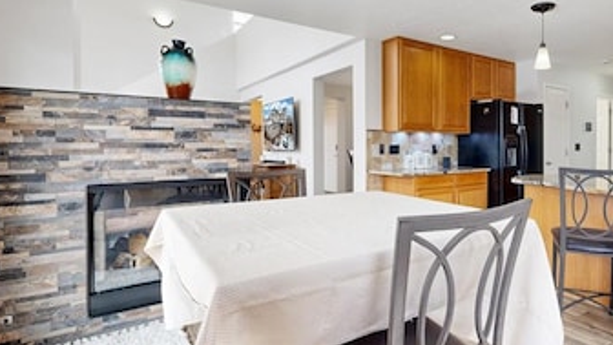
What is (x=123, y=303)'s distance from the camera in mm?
2852

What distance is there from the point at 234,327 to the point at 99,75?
6.33m

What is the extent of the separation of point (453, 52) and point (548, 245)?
260 centimetres

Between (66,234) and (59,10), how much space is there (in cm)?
126

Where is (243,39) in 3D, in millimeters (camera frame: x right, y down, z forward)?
(-946, -2385, 7317)

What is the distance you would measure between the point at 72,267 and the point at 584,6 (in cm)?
400

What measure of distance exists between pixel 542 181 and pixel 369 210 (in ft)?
5.39

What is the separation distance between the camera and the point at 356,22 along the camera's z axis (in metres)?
3.60

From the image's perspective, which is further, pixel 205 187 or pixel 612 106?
pixel 612 106

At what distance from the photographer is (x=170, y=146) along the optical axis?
9.45ft

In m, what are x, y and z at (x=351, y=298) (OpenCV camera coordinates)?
(0.14, 0.33, 1.05)

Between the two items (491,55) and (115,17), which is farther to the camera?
(115,17)

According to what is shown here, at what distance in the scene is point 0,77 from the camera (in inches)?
100

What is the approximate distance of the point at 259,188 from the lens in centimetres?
274

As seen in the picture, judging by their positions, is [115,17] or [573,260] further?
[115,17]

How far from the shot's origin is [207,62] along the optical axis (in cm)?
736

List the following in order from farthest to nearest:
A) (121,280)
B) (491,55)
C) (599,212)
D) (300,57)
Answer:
(300,57) → (491,55) → (121,280) → (599,212)

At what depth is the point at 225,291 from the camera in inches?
37.2

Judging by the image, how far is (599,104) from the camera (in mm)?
5419

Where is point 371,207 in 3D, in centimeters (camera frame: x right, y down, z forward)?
(32, 15, 178)

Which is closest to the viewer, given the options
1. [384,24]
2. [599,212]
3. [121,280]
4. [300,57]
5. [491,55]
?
[599,212]

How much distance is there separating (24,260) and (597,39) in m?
4.97

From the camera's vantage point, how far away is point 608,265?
2191mm
